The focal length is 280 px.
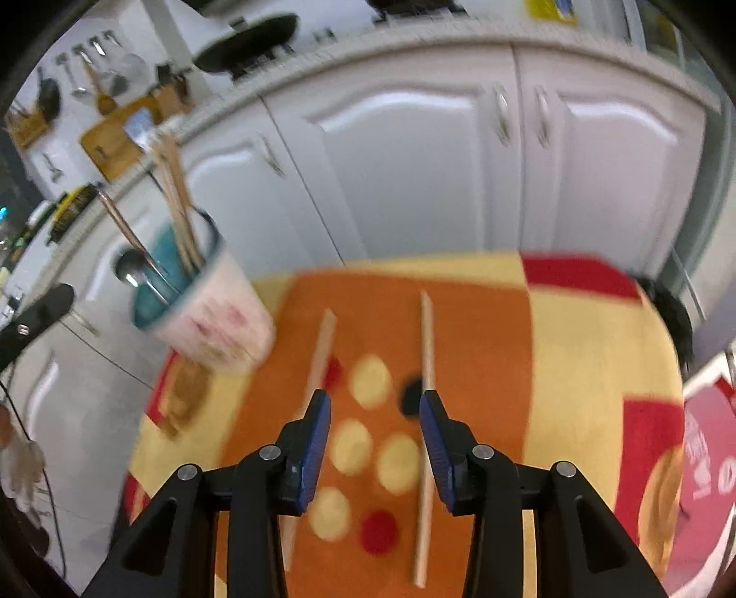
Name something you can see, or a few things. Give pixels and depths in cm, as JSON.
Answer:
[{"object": "metal spoon", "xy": [132, 272], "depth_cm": 20.6}, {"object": "orange cloth", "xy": [469, 350], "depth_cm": 21.5}]

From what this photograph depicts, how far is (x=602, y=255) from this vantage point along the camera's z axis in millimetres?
481

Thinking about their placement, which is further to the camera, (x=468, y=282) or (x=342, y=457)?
(x=468, y=282)

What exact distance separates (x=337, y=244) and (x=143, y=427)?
0.579m

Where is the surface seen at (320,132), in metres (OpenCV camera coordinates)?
(-0.093, -0.359, 0.428)

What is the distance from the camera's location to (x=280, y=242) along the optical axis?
27.99 inches

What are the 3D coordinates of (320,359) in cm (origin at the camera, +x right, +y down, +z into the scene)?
(-4.5, 3.0, 25.2)

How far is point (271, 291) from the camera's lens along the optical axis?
0.329m

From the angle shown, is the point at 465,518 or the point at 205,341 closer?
the point at 465,518

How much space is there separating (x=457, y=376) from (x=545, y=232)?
0.485 meters

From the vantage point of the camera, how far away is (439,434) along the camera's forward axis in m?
0.088

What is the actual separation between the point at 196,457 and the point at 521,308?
0.343 m

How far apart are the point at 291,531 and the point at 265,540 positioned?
0.170 meters

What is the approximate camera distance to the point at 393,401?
0.691 ft

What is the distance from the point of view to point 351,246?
681mm

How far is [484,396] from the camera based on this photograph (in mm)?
191

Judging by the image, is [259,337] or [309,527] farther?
[259,337]

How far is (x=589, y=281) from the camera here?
0.209 metres
